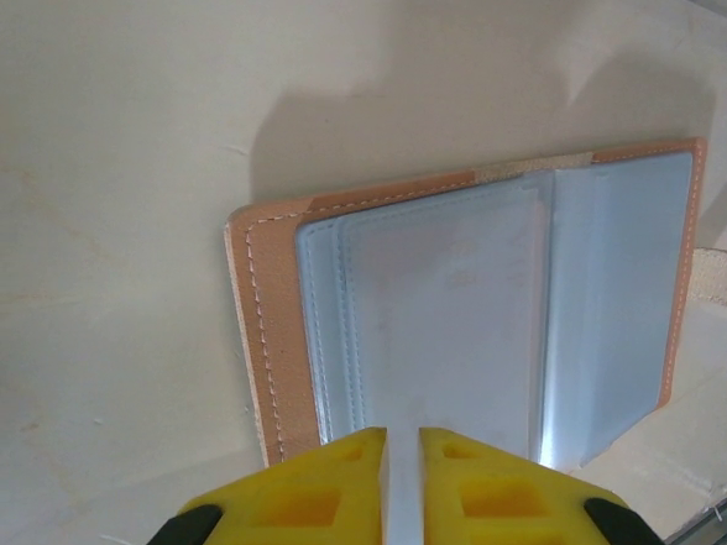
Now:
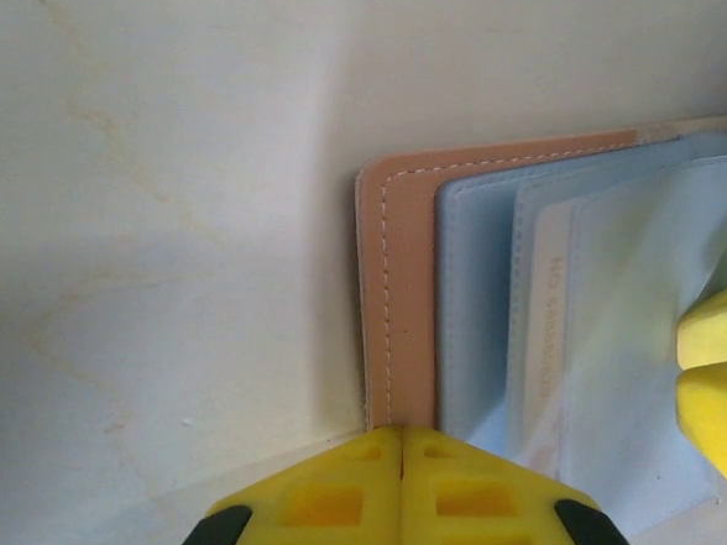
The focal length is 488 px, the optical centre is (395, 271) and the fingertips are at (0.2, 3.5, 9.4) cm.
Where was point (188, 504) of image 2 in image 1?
[100, 495]
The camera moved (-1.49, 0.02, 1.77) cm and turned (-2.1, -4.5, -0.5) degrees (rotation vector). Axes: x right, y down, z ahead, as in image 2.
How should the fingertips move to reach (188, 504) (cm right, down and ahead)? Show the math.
Same point in image 1: (100, 495)
Lens distortion: small
Corrected for the turn = (100, 495) rotated by (2.1, 4.5, 0.5) degrees = (152, 463)
Shift in y = 463 − 504 = -41 px
Pixels from centre = 463 − 271 = 192 px
Depth = (focal length × move down − pixels from centre × move ahead) ÷ shift = (488 × 0.02 − 192 × 1.77) ÷ (-41) = (9.76 − 339.84) ÷ (-41) = -330.08 ÷ (-41) = 8.1 cm
Right of the camera = (x − centre x) × depth ÷ focal length = (188 − 395) × 8.1 ÷ 488 = -3.4 cm
Down from the camera = (y − centre y) × depth ÷ focal length = (504 − 271) × 8.1 ÷ 488 = 3.9 cm
Offset = (right, down, depth) − fingertips = (-3.4, 3.9, 8.1) − (0.2, 3.5, 9.4) = (-3.6, 0.4, -1.3) cm
Between the fingers? maybe
